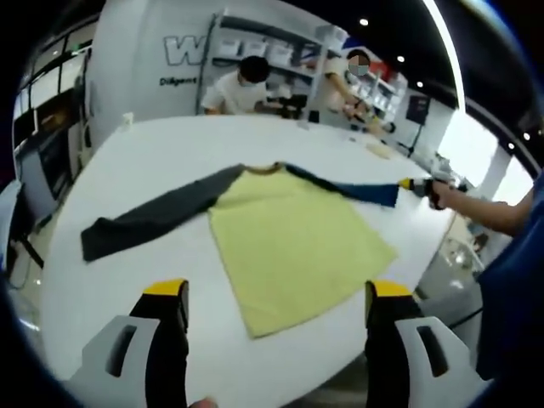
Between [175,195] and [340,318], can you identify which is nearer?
[340,318]

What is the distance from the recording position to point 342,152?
89.7 centimetres

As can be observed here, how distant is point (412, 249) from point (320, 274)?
0.33 m

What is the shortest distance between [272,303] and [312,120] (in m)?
1.54

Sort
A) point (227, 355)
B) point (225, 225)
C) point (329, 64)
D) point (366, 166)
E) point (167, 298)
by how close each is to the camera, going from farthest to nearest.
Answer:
point (329, 64), point (366, 166), point (225, 225), point (227, 355), point (167, 298)

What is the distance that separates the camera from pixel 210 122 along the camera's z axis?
0.82 meters

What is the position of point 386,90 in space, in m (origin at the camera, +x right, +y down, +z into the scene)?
(2.569, -2.688, 3.026)

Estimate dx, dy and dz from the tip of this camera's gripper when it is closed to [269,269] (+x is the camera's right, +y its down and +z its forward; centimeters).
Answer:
(-1.0, 5.3, 15.7)

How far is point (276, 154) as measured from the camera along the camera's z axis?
650 mm

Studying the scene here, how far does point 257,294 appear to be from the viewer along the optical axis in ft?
0.80

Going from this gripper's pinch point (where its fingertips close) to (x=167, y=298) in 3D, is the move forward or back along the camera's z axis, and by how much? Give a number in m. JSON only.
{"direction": "back", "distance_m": 0.050}

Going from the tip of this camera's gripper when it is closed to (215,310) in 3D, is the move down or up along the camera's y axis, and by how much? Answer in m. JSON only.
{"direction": "down", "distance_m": 0.096}

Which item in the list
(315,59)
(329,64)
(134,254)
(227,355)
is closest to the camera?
(227,355)

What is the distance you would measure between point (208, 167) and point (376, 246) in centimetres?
48.7

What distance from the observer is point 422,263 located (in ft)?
1.20

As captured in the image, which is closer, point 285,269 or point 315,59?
point 285,269

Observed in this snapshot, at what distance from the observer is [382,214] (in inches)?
19.72

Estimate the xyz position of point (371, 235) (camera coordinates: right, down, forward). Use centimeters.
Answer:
(23.7, 7.5, 40.7)

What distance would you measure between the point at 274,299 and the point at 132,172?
487 mm

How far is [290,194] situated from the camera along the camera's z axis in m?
0.46

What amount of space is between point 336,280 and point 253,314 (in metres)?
0.16

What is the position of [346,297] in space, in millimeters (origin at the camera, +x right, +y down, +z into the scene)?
(119, 157, 265)

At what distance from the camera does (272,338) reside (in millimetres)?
195

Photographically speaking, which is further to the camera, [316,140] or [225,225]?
[316,140]

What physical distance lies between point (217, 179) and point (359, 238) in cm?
37.3

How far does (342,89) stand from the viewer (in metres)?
1.26

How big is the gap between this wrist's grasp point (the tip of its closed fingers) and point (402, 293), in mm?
92
